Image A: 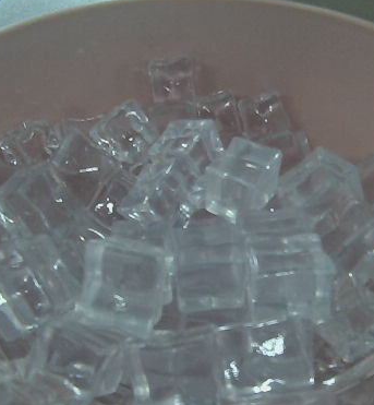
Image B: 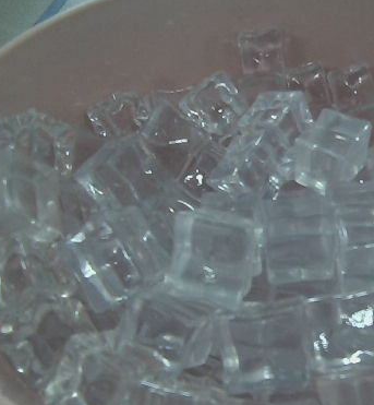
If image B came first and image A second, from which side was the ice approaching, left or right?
right
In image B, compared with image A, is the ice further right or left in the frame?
right
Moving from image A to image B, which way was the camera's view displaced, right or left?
left
